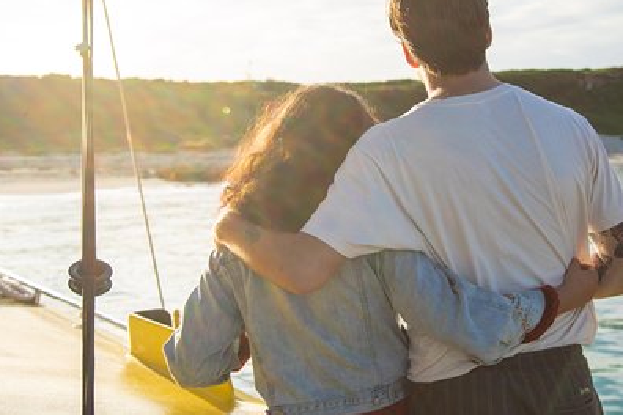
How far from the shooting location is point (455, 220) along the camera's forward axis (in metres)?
1.98

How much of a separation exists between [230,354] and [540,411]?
0.68 meters

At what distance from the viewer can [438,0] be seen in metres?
1.93

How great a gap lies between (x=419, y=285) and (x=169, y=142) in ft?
133

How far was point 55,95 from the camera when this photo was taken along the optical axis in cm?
5089

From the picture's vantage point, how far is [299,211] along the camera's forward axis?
2039mm

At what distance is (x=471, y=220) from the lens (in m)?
1.97

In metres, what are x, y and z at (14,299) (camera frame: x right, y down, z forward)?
(-1.37, 0.43, 4.73)

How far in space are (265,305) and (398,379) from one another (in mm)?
320

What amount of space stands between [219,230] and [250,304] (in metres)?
0.17

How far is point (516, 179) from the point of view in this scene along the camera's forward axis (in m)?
1.94

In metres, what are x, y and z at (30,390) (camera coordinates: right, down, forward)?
(-0.76, 0.50, 2.79)

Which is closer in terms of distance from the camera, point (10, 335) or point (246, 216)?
point (246, 216)

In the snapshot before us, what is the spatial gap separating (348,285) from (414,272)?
150 millimetres

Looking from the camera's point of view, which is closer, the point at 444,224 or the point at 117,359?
the point at 444,224

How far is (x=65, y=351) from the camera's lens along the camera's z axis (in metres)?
3.54

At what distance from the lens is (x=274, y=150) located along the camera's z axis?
6.75ft

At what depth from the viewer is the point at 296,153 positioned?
206 cm

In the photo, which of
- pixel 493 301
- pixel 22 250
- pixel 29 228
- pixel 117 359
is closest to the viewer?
pixel 493 301

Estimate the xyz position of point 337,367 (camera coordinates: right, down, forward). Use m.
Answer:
(0.05, 0.32, 2.06)

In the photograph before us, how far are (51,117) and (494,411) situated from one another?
45437mm

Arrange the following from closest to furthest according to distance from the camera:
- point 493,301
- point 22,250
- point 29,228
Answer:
point 493,301
point 22,250
point 29,228

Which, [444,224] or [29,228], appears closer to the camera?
[444,224]
